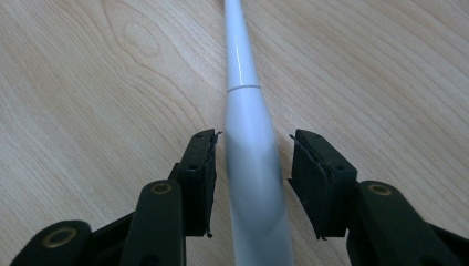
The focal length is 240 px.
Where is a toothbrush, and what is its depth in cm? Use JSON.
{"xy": [259, 218], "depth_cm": 8.2}
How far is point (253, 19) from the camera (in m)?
0.13
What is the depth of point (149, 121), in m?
0.12
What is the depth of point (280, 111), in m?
0.12
